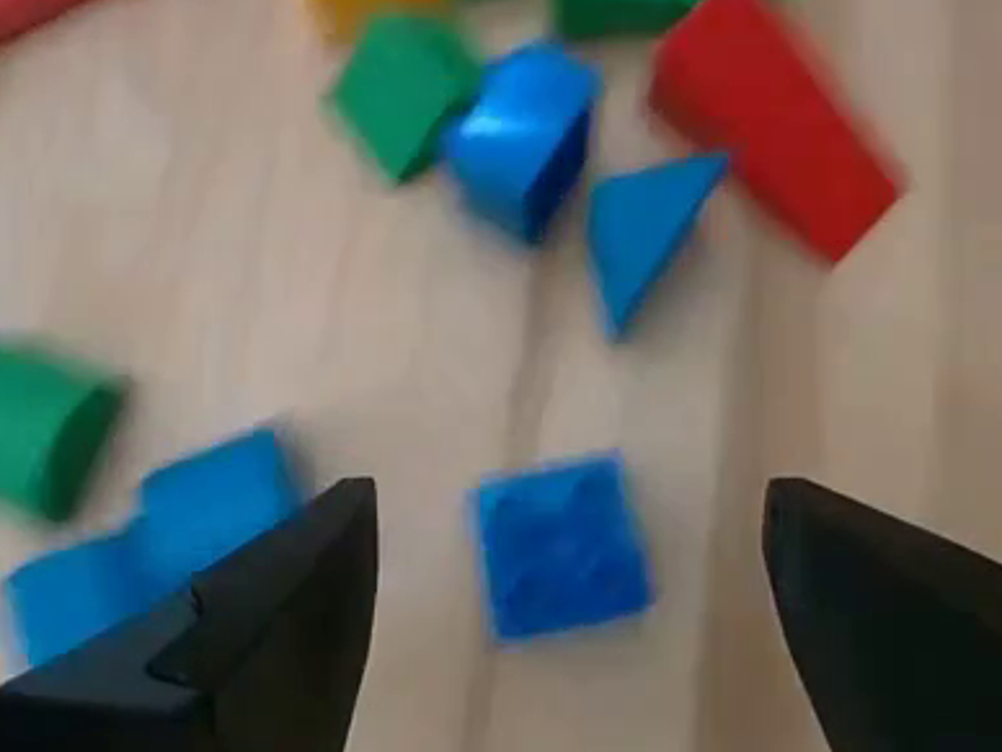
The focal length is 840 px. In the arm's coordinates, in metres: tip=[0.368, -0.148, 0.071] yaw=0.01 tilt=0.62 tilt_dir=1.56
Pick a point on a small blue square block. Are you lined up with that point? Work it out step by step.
Small blue square block: at (561, 543)
Going straight down, the gripper lands at: (534, 559)
Gap right in the picture ≈ 0.005 m
Gap up in the picture ≈ 0.003 m
Picture right, in the arm's axes = (cos(yaw), sin(yaw)) = (cos(0.01), sin(0.01)) = (1.000, 0.010)
Picture up, in the arm's axes = (-sin(yaw), cos(yaw)) = (-0.010, 1.000)
Move = gap right · picture right + gap up · picture up = 0.005 · (1.000, 0.010) + 0.003 · (-0.010, 1.000) = (0.005, 0.003) m
Goal = tip + move = (0.368, -0.148) + (0.005, 0.003) = (0.373, -0.145) m
Distance to move = √(0.005² + 0.003²) = 0.006 m
Lined up (within 0.02 m)? 0.006 < 0.02, so yes
